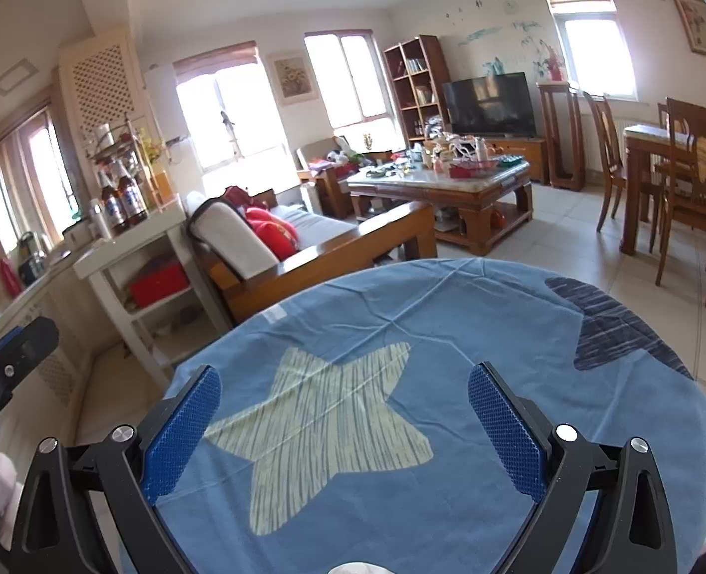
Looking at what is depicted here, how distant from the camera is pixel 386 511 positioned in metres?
0.17

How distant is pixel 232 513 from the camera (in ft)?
0.62

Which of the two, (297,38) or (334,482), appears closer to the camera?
(334,482)

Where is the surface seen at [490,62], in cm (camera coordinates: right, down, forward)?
(178.5, -285.1, 287.5)

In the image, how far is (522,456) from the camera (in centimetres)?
6.6

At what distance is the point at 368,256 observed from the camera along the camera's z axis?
1123 millimetres

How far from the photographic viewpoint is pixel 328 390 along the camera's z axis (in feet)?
0.97

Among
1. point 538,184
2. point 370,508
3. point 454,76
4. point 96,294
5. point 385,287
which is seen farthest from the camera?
point 454,76

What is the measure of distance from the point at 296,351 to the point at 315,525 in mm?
213

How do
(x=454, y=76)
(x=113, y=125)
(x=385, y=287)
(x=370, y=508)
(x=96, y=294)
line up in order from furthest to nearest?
1. (x=454, y=76)
2. (x=113, y=125)
3. (x=96, y=294)
4. (x=385, y=287)
5. (x=370, y=508)

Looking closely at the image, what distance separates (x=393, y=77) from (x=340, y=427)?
4.95 metres

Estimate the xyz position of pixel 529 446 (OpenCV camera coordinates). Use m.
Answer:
(0.047, 0.042, 0.064)

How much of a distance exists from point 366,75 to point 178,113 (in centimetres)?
275.9

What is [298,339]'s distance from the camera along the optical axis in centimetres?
37.7

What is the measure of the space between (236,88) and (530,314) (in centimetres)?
379.8

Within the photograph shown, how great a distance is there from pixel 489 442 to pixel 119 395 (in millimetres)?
2217

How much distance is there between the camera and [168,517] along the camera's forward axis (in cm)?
17.5

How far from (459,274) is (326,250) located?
0.70 m

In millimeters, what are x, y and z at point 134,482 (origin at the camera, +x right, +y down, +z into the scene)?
(-46, 42, 43)

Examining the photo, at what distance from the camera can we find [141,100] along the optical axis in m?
1.47

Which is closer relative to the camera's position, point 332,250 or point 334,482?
point 334,482

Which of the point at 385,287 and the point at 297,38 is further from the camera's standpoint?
the point at 297,38

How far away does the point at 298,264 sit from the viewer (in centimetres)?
99.5
